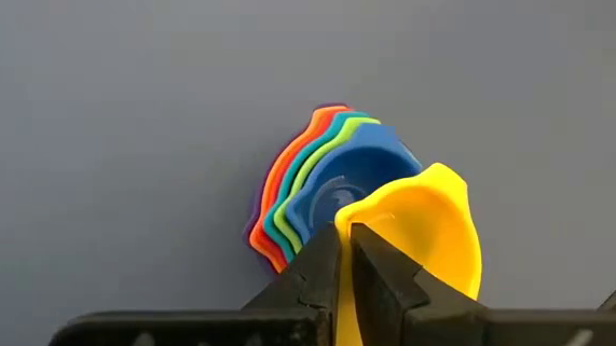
<question>Say the depth of the spot at pixel x=16, y=147. Answer in metres. Digits only.</question>
<answer>0.171</answer>
<question>Find the distance between the spot at pixel x=281, y=161 and the camera. Answer in metres. Digits only.</question>
<answer>0.149</answer>
<question>Would you say the spot at pixel x=189, y=152 sits under 0.1 m away from the camera? True or false?</question>
<answer>false</answer>
<question>Is the spot at pixel x=511, y=121 in excess of 0.3 m from the lens? True or false?</question>
<answer>false</answer>
<question>I need to know if the spot at pixel x=468, y=24 is closer than 0.1 m to the camera. True or false?</question>
<answer>false</answer>
